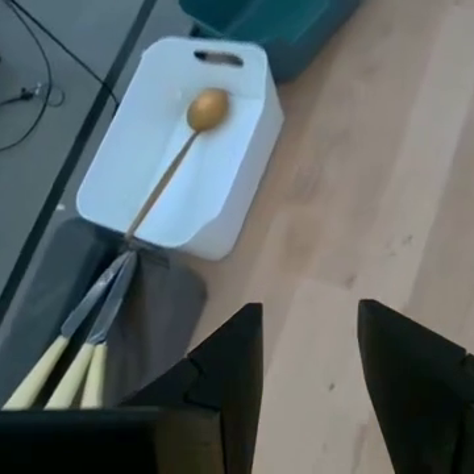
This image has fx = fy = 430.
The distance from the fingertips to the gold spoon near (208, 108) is 15 inches.
